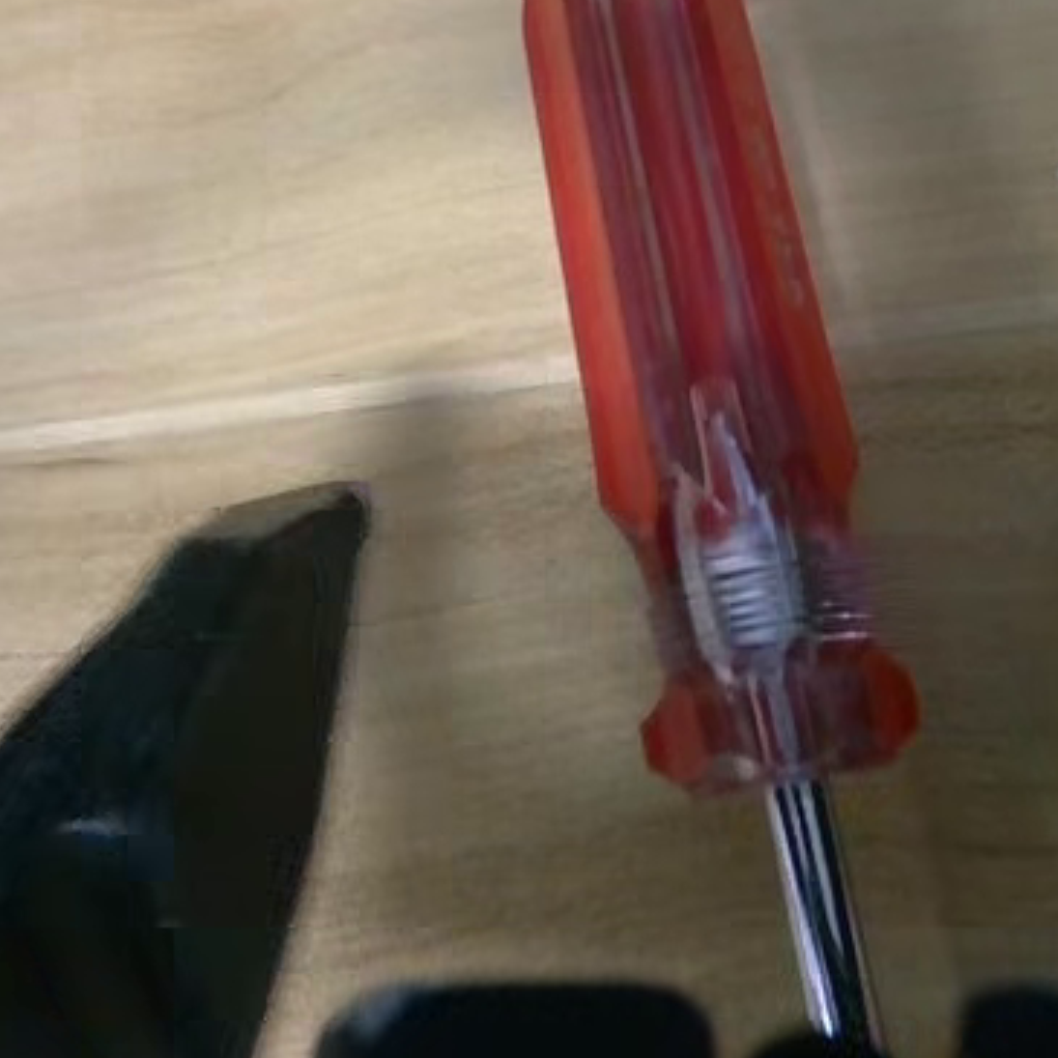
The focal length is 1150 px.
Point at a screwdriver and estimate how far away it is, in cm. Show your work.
Position in the image: (726, 444)
Edge pixels: (604, 507), (852, 447)
Apparent size = √((852 - 604)² + (507 - 447)²) = 255 px
True size ≈ 2.3 cm
Distance from the camera = focal length × true size / apparent size = 1150 × 2.3 / 255 = 10.4 cm
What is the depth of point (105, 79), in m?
0.147
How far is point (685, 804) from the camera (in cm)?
10.6
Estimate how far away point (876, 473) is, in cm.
11.4
